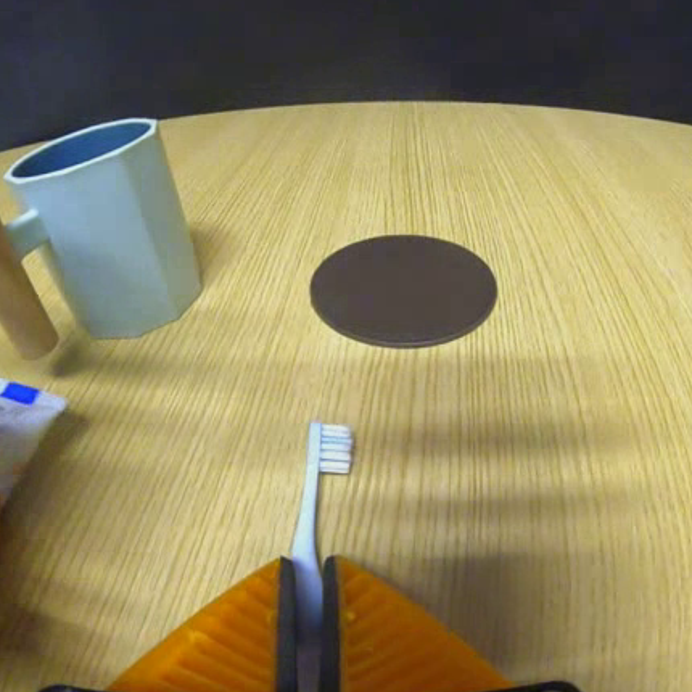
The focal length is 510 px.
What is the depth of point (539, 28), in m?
0.372
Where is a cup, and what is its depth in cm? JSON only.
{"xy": [92, 182], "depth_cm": 17.5}
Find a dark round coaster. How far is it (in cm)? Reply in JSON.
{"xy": [399, 290], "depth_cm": 23.5}
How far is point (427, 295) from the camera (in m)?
0.231
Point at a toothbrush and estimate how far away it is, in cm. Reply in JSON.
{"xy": [329, 435], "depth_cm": 17.9}
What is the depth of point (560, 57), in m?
0.393
